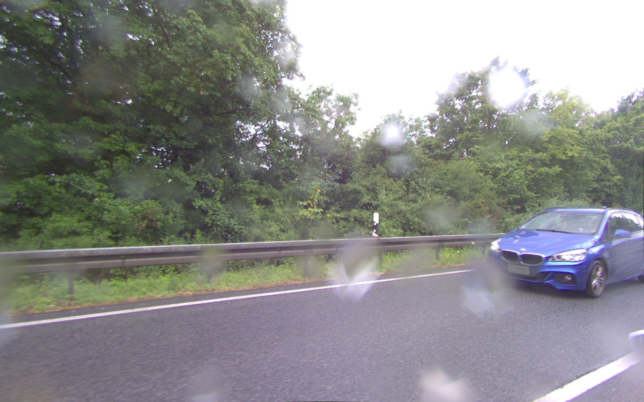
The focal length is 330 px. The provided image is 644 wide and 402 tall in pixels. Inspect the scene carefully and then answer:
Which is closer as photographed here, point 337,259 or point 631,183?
point 337,259

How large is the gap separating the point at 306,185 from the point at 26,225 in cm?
676

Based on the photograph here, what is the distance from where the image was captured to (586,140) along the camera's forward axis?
72.2 ft

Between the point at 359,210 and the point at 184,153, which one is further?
the point at 359,210

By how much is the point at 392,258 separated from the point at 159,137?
690 centimetres

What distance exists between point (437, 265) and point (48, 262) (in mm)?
7631

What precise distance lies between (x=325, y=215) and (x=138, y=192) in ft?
15.4

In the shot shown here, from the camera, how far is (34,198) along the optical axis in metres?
7.28

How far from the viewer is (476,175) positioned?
52.2 ft

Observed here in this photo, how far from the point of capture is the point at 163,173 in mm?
9096

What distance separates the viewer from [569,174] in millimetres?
20739

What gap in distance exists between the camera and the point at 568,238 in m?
6.34

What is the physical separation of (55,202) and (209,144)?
3.81 meters

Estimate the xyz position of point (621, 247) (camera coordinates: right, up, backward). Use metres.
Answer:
(5.74, -0.81, -6.39)

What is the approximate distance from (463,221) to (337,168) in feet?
16.7

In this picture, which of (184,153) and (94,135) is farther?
(184,153)

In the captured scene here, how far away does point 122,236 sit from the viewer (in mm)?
6980

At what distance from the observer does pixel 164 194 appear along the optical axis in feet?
27.0

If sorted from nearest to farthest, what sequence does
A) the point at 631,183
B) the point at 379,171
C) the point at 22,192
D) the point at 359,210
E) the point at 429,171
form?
the point at 22,192 → the point at 359,210 → the point at 379,171 → the point at 429,171 → the point at 631,183

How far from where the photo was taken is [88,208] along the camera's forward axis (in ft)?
24.0

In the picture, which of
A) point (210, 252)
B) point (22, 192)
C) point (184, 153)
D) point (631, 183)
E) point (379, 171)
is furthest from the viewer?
point (631, 183)

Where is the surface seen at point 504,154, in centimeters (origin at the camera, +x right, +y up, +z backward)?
(1023, 268, -1876)

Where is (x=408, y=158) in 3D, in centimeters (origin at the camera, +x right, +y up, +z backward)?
(331, 170, -1310)
